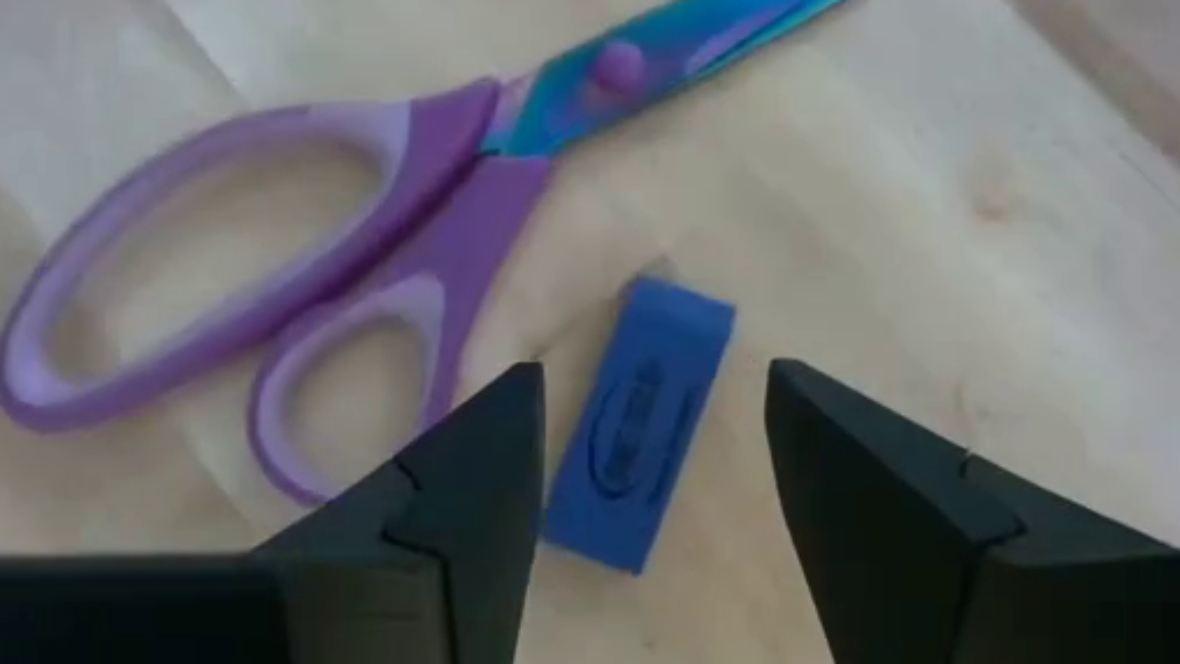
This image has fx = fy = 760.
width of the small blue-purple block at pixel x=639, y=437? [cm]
1.9cm
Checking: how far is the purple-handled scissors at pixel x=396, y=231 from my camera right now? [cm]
13.7cm
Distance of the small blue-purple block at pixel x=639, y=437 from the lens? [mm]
133mm
